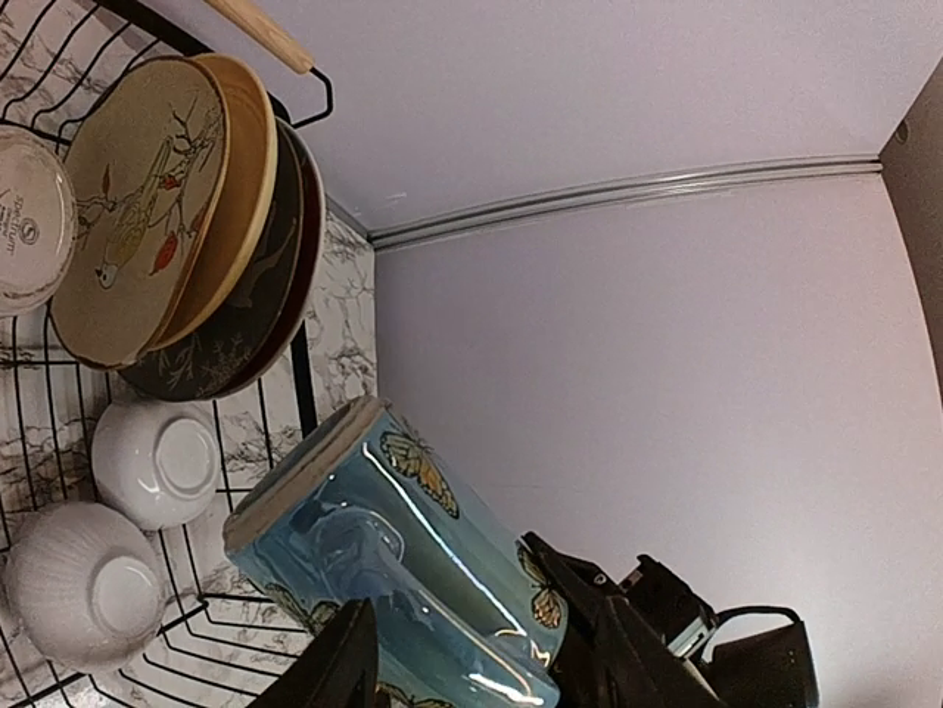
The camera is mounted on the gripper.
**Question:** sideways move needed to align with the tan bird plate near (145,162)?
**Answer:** Left: 21.2 cm.

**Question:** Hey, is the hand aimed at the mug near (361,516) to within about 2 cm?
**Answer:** Nope.

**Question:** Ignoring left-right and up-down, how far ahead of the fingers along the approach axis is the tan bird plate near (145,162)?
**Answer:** 21.2 cm.

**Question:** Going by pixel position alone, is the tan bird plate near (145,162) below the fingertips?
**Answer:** Nope.

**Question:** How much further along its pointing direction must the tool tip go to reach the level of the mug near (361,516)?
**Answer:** 4.5 cm.

